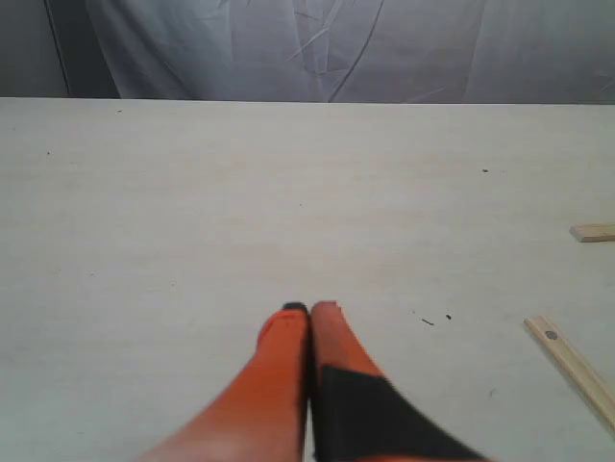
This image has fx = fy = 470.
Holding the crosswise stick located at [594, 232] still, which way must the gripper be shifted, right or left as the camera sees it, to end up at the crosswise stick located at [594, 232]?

Right.

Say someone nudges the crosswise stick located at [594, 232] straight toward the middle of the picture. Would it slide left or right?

Left.

